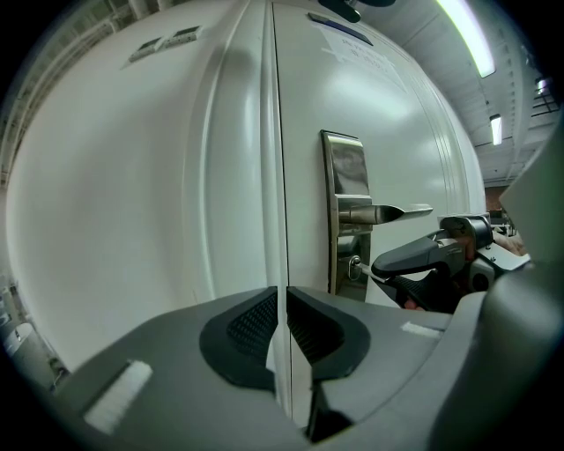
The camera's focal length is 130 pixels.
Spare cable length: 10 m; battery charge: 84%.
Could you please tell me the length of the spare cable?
10 m
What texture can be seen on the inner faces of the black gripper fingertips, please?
A ridged, grid-like texture
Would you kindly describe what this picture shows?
A wide-angle view shows a gripper with black fingertips in front of a tall white cabinet, with another gripper near its shiny metal handle and lock.
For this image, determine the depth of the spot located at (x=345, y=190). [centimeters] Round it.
It's roughly 17 cm from the lens.
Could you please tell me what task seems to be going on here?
Unlocking or opening a cabinet
